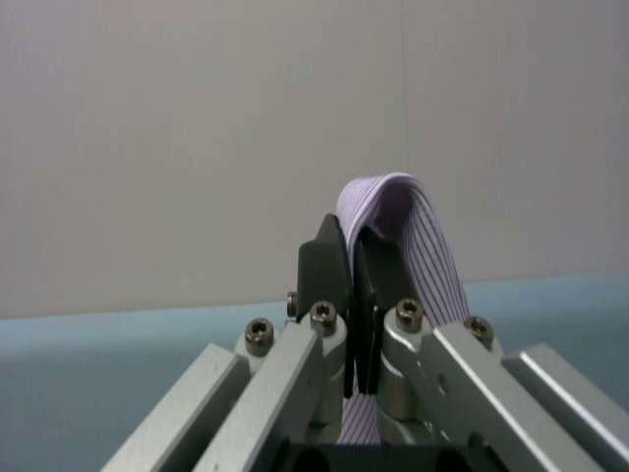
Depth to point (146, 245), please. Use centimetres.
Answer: 72.1 centimetres
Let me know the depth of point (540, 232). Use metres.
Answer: 0.630 metres
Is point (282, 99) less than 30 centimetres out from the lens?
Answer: No
